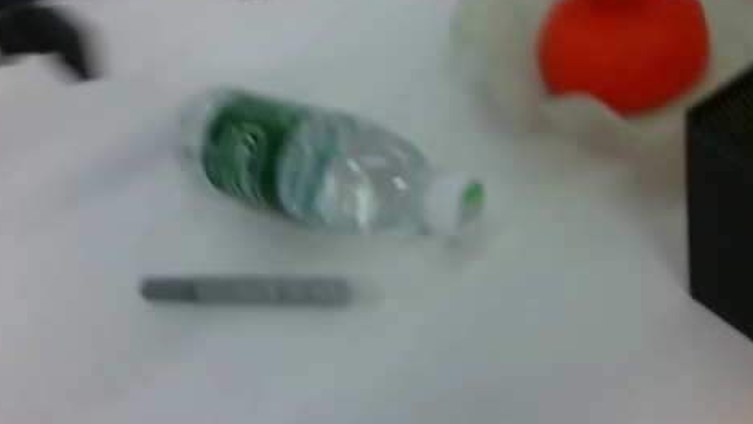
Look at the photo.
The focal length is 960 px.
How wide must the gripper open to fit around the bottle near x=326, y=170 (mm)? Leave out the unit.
59
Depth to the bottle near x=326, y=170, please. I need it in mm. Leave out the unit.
472
